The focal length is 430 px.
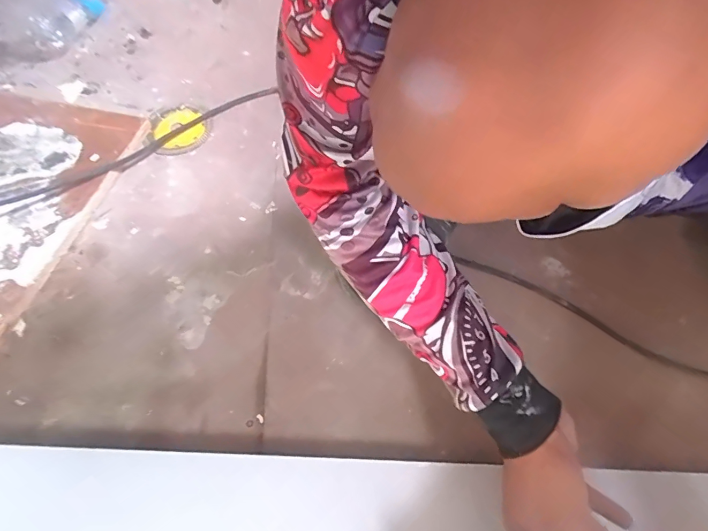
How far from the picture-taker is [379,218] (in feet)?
1.04

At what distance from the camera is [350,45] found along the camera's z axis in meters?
0.22

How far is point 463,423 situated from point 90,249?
0.48 metres

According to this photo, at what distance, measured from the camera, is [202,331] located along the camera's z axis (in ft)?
1.59

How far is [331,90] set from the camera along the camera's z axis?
24.3 cm

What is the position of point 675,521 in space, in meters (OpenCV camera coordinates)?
(0.346, 0.276, 0.460)

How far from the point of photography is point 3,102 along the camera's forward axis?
654mm

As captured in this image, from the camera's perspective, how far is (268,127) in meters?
0.63

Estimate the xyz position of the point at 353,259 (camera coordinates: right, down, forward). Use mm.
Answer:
(0, -4, 322)

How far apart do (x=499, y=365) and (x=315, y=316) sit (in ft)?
0.75

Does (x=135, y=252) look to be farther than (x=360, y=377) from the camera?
Yes

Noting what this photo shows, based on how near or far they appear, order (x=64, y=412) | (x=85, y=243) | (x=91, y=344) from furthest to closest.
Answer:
(x=85, y=243) > (x=91, y=344) > (x=64, y=412)

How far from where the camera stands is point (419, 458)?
16.13 inches

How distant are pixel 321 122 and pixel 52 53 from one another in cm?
71.8

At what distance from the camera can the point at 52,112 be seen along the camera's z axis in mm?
620

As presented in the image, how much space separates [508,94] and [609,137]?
3.2 cm

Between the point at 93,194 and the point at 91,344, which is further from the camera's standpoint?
the point at 93,194

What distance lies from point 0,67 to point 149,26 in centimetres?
26.5

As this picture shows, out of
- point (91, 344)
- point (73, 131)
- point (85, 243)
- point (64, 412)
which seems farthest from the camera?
point (73, 131)

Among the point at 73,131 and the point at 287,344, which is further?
the point at 73,131

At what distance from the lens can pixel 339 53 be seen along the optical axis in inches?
8.99

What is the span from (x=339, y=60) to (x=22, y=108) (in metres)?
0.64

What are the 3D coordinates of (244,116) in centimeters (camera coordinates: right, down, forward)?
(-16.8, -22.8, 65.2)
